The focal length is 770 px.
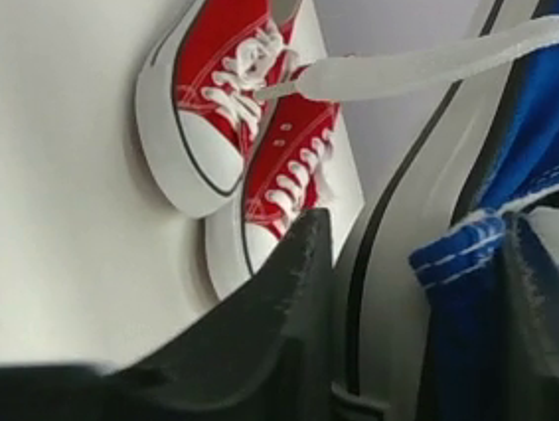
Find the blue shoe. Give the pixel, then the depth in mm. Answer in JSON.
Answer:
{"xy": [548, 161], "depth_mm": 154}

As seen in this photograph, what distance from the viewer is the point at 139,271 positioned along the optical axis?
492 mm

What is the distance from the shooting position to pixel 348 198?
30.26 inches

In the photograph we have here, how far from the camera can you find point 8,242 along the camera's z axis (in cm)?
41.9

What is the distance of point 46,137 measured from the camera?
45.2 centimetres

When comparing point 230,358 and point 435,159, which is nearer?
point 230,358

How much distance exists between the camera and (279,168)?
1.854ft

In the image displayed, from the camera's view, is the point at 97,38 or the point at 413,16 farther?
the point at 413,16

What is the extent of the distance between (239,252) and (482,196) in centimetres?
39.1

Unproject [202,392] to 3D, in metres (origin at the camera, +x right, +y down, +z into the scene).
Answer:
(-0.007, 0.016, 0.073)

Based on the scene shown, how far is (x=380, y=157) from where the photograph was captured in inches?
32.49

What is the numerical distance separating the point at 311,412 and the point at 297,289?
0.069 feet

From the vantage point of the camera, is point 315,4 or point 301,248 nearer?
point 301,248

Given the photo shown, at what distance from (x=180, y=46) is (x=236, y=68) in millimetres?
39

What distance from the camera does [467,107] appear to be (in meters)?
0.145

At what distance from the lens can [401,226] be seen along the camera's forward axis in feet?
0.447

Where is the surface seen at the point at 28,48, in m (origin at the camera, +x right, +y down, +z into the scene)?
(-0.140, -0.092, 0.456)
